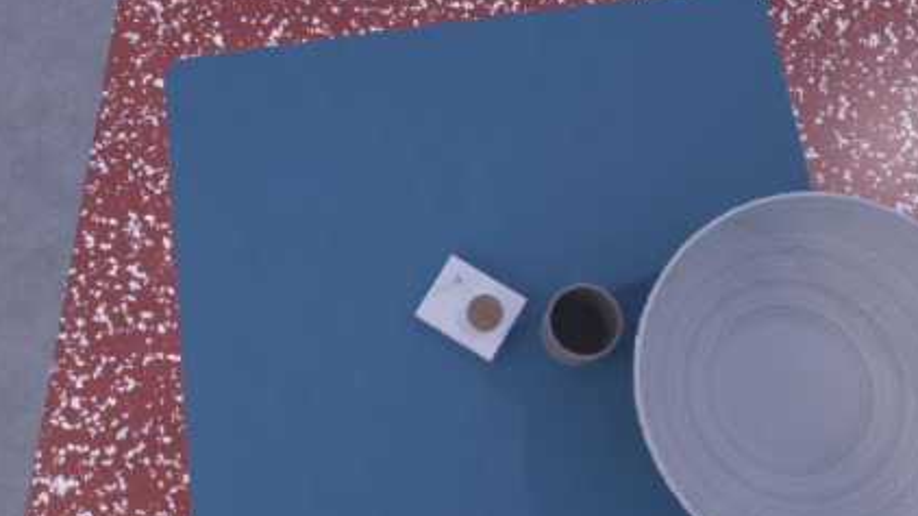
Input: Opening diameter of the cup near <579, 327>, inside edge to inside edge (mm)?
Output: approximately 47 millimetres
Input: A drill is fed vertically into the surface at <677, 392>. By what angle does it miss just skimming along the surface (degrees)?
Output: approximately 52°
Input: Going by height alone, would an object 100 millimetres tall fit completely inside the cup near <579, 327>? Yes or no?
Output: no
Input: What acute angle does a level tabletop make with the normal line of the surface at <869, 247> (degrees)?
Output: approximately 35°
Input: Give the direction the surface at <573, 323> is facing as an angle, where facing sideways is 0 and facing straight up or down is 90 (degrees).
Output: approximately 90°
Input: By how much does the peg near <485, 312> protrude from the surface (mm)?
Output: approximately 11 millimetres
